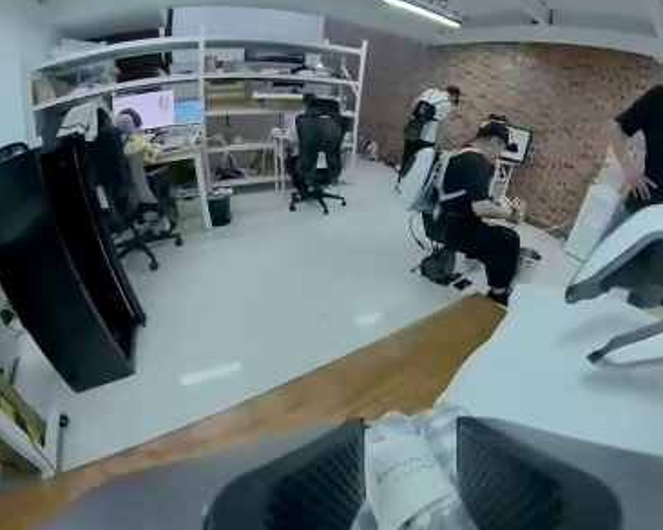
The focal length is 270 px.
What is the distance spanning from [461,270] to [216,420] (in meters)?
1.985

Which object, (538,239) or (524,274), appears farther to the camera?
(538,239)

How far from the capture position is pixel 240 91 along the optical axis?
2859 mm

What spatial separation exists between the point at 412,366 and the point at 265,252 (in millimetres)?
1901

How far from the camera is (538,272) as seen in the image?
194.1 cm

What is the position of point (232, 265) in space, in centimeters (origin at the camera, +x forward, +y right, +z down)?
(200.0, -70.5, -0.5)

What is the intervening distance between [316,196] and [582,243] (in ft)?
9.654

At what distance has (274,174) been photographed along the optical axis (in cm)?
341.6

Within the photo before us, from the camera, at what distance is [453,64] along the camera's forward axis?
399.1 cm

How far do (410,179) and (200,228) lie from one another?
1.897 m

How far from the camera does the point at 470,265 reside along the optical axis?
200.1 cm

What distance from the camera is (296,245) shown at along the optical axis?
224.1 cm

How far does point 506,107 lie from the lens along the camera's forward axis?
3.231 m

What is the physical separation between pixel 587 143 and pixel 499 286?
261.2 cm

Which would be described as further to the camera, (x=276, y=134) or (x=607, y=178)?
(x=276, y=134)

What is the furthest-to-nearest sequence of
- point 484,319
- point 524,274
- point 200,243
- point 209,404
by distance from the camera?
1. point 200,243
2. point 524,274
3. point 209,404
4. point 484,319

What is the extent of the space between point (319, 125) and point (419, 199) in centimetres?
135.9

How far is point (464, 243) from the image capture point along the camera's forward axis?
60.95 inches

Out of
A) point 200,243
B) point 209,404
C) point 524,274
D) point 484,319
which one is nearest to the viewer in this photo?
point 484,319

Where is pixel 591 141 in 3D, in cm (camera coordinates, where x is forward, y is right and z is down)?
(216.8, 293.4, -159.9)

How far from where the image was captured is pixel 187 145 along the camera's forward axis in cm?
220.9

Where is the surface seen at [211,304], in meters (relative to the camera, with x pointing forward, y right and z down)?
(1.631, -0.718, 0.223)

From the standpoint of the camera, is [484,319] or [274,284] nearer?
[484,319]
